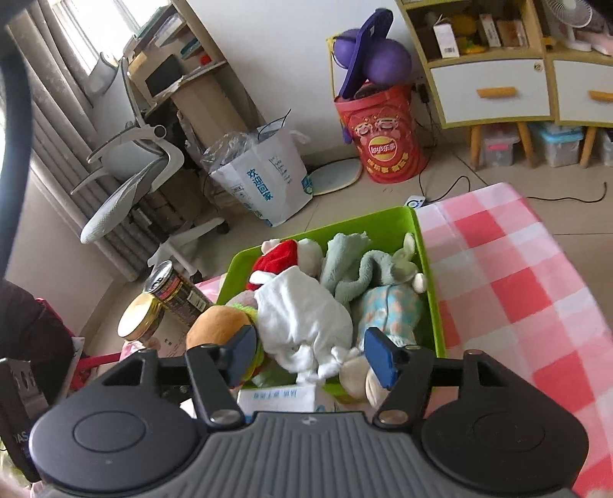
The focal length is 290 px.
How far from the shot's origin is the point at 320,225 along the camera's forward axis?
104.6cm

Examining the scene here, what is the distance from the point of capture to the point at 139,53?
111.4cm

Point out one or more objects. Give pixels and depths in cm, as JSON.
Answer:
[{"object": "burger plush", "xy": [214, 325], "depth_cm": 22.6}, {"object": "Santa plush", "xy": [279, 256], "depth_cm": 29.4}, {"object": "small white box", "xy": [279, 398], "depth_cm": 17.4}, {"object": "pale green rabbit doll", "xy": [383, 275], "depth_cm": 23.9}, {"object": "green bin", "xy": [410, 223], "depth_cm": 30.2}]

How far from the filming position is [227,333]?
8.73 inches

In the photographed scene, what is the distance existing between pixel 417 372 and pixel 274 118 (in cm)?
137.4

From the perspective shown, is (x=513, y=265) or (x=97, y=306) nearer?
(x=513, y=265)

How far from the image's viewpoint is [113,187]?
1288 mm

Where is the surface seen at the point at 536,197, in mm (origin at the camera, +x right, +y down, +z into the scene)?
(682, -203, 639)

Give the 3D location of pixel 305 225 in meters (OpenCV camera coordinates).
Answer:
(-0.014, -0.154, 1.085)

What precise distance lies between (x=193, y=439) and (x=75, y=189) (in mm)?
1573

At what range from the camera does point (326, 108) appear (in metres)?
1.098

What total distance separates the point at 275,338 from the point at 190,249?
1290 mm

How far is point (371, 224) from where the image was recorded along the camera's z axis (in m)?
0.330

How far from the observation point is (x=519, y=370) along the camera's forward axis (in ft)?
0.624

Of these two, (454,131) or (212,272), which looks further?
(212,272)

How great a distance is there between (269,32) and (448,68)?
73.6 cm

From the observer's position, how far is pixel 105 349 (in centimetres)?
119.9

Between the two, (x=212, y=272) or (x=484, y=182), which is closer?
(x=484, y=182)
